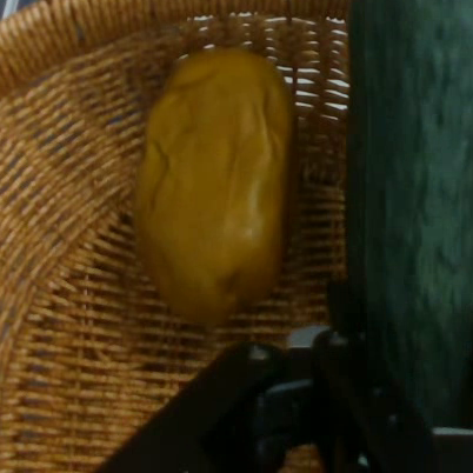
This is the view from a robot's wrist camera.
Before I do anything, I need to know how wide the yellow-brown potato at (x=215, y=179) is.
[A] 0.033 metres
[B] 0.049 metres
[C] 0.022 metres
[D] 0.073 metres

B

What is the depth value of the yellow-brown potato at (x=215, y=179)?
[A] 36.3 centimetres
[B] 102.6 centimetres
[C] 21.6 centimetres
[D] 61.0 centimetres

C

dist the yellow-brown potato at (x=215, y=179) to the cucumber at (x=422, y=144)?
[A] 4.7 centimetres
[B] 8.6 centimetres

B

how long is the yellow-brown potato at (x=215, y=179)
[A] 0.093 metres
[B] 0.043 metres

A

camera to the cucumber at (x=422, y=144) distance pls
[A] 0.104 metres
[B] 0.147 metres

B

